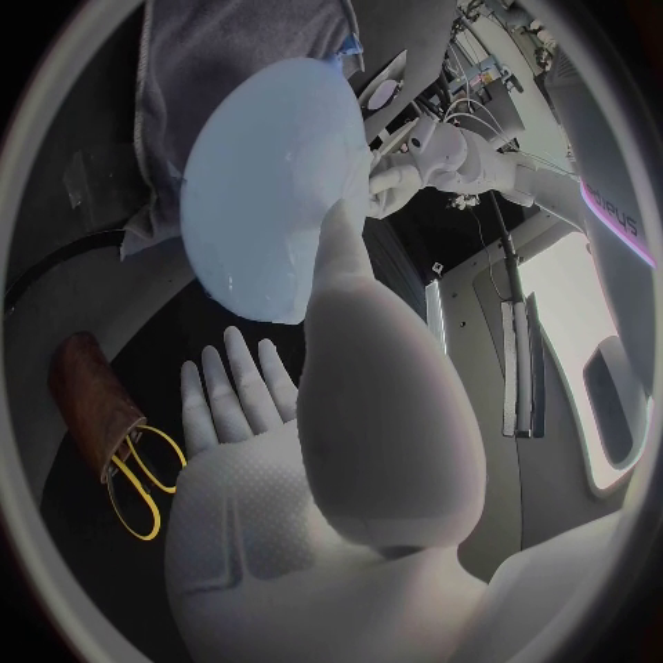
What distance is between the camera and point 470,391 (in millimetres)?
1237
